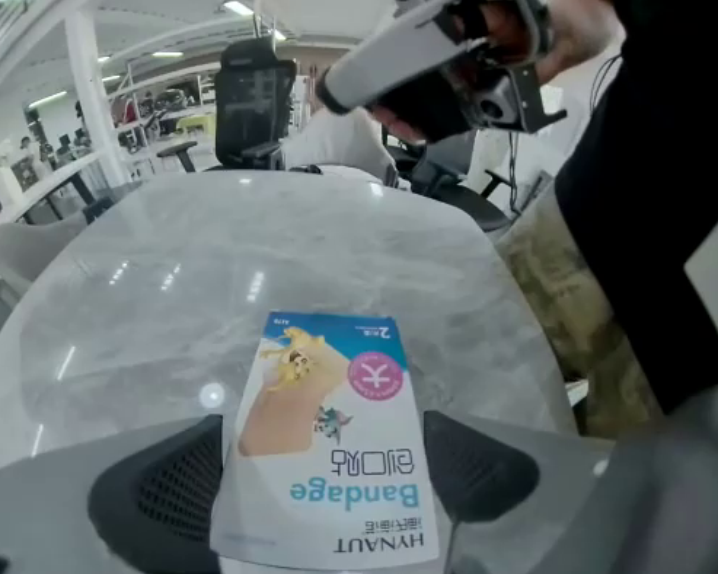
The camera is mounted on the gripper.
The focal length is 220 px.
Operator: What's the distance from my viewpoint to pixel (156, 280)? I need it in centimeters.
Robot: 16.6 centimetres
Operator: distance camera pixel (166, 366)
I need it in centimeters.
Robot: 11.9 centimetres
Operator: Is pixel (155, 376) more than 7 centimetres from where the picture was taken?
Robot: Yes
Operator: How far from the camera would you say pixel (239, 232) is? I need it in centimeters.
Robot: 23.6 centimetres
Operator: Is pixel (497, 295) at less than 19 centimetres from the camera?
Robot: No
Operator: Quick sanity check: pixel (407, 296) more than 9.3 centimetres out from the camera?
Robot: Yes
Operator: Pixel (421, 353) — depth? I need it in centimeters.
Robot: 17.6 centimetres
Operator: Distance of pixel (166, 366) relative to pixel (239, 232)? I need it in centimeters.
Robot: 17.1 centimetres
